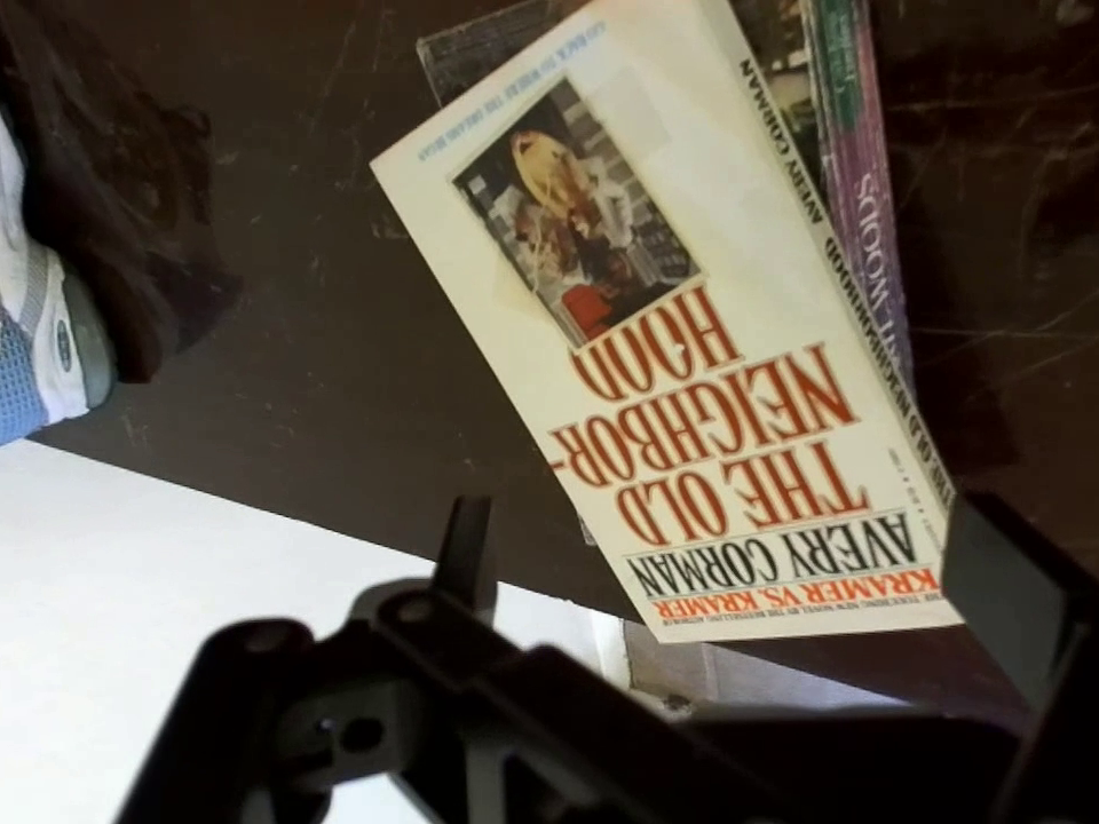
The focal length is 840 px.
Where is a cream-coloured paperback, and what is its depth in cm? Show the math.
Location: (677, 377)
Opposite edges: (531, 43), (811, 636)
Span in the image = √((811 − 531)² + (636 − 43)²) = 656 px
Real span ≈ 17.4 cm
Depth = focal length × real span ÷ span in the image = 840 × 17.4 ÷ 656 = 22.3 cm
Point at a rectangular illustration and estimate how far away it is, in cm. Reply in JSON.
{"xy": [580, 219], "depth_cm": 21.1}
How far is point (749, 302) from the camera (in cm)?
19.8
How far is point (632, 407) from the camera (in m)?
0.231
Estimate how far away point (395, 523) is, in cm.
41.5
